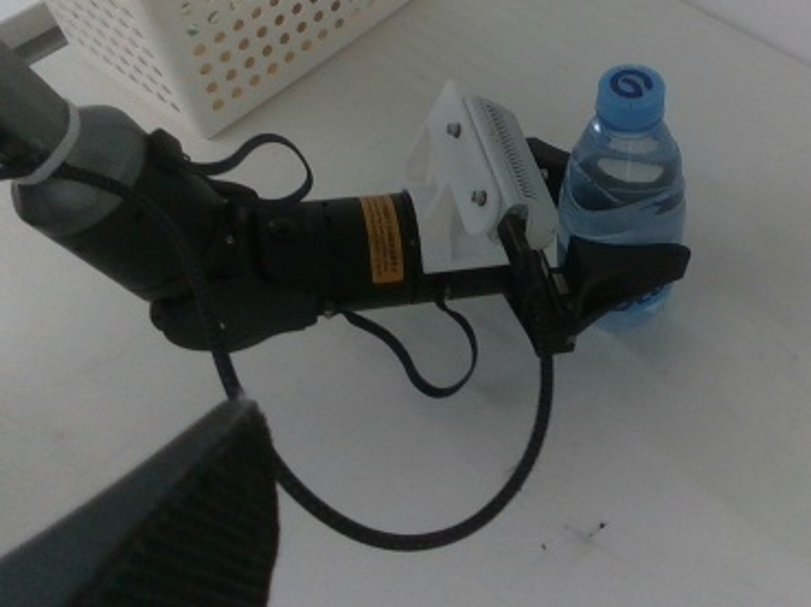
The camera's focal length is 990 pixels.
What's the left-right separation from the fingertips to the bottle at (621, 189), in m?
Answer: 0.039 m right.
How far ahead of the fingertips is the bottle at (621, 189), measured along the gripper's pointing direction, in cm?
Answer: Approx. 35.0 cm.
